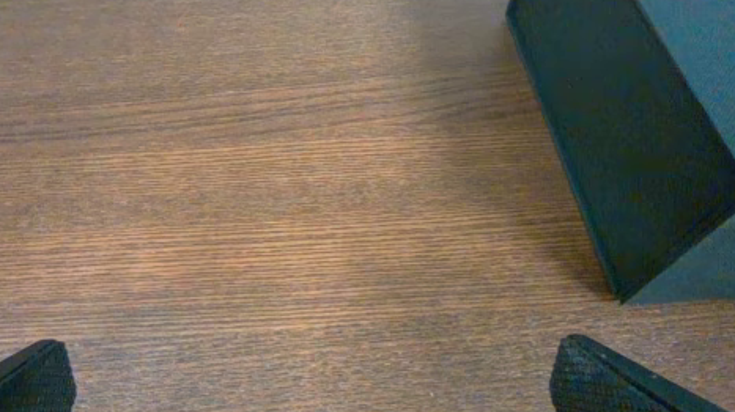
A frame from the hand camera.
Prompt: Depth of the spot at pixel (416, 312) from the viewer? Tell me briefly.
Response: Maybe 8.4 inches.

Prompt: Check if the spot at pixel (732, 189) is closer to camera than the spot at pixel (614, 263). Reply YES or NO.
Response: YES

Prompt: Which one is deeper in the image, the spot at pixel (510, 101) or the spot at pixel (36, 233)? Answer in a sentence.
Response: The more distant is the spot at pixel (510, 101).

